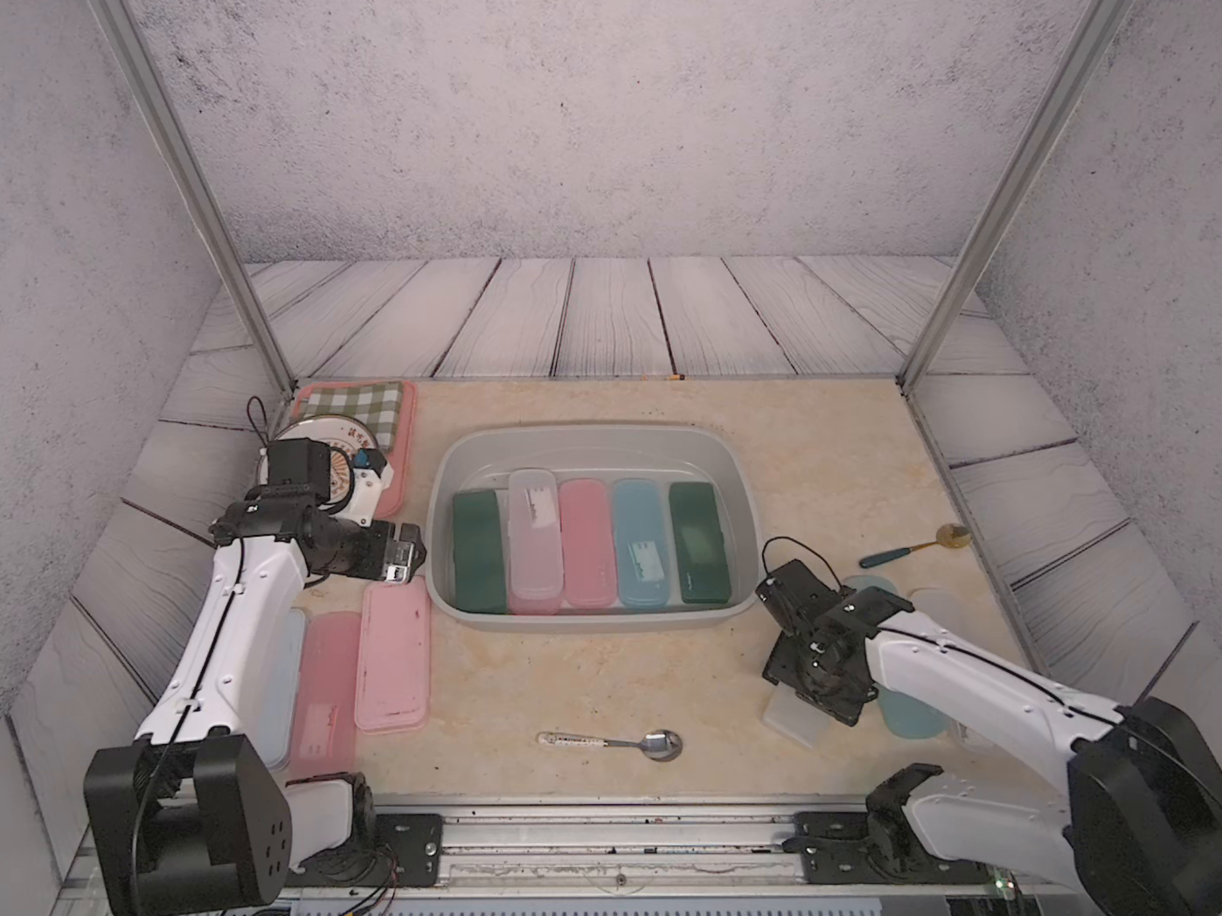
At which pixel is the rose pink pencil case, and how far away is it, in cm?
(324, 726), 82.4 cm
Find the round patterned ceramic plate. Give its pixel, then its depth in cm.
(341, 435), 112.1 cm
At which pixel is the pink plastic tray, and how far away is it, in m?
(398, 461), 1.110 m
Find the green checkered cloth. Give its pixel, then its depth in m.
(374, 404), 1.185 m
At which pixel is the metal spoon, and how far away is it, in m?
(666, 745), 0.796 m
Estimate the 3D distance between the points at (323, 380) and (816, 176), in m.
0.922
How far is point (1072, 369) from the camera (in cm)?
88.1
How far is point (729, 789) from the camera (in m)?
0.789
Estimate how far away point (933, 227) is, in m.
1.034
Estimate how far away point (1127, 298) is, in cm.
79.2
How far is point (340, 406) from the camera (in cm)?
118.7
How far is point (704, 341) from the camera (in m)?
1.210
